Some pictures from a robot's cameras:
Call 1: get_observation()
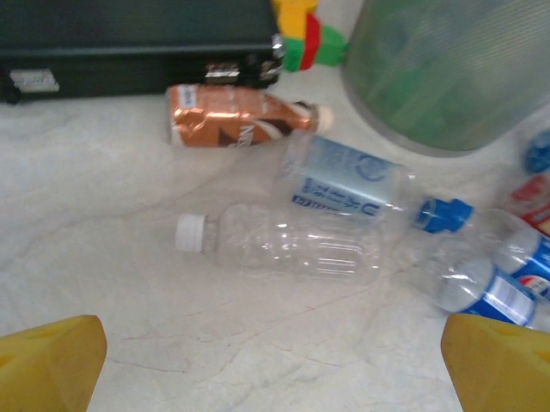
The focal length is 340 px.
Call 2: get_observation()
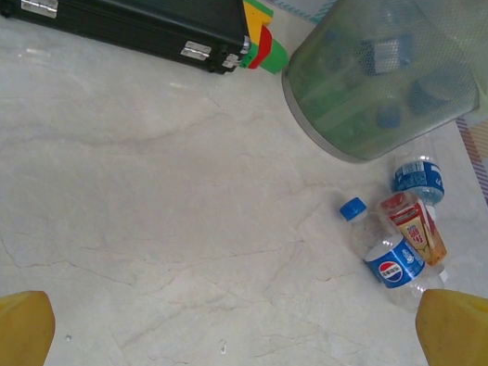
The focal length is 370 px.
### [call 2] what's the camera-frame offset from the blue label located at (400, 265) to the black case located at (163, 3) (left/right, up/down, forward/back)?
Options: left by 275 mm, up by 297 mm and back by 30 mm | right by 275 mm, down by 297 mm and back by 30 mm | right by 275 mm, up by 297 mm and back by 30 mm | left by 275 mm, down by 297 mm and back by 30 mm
left by 275 mm, up by 297 mm and back by 30 mm

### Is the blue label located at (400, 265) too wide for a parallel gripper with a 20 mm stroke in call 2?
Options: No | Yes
Yes

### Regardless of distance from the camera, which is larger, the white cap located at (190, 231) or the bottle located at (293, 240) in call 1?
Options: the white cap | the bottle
the bottle

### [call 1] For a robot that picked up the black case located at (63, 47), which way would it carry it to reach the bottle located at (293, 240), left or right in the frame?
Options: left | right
right

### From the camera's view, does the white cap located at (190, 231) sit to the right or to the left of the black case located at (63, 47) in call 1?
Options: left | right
right

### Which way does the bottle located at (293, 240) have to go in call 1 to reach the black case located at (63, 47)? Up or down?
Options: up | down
up

